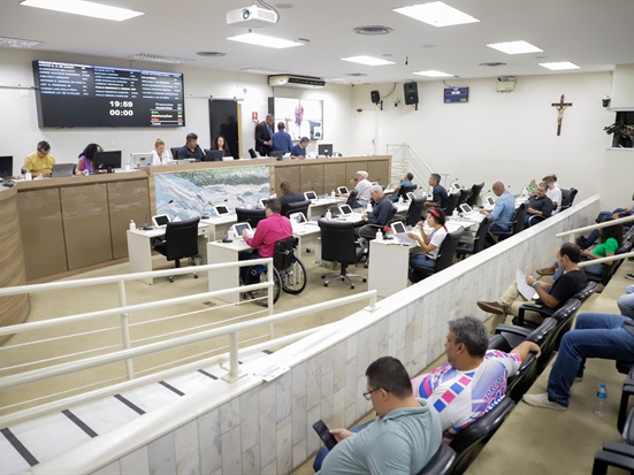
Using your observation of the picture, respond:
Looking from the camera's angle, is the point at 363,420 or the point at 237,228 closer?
the point at 363,420

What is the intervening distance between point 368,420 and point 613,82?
32.7 feet

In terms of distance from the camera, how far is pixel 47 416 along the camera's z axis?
8.97ft

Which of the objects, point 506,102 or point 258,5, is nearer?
point 258,5

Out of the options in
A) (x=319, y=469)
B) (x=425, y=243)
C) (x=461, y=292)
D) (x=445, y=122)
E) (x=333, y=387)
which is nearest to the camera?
(x=319, y=469)

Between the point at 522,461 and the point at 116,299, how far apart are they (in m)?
4.71

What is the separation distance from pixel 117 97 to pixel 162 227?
4.09m

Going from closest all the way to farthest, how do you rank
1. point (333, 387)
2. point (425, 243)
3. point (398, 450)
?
1. point (398, 450)
2. point (333, 387)
3. point (425, 243)

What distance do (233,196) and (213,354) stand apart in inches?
195

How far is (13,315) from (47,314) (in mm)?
535

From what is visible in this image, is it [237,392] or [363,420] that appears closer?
[237,392]

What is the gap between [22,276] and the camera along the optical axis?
5297mm

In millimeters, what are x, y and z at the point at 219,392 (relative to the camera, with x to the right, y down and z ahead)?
(-458, 726, 2249)

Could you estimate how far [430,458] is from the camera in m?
1.92

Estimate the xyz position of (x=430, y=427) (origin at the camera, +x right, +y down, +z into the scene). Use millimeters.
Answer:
(457, 762, 1941)

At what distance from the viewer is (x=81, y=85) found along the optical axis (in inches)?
344

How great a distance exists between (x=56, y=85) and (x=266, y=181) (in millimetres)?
4044

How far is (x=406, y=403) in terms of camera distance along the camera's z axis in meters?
1.93

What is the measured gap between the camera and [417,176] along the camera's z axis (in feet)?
48.2

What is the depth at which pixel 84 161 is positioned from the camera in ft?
24.7

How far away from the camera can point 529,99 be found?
12.5 m

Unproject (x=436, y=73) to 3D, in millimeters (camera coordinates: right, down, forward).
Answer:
(2939, -4045, 11876)

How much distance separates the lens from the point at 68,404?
2069mm
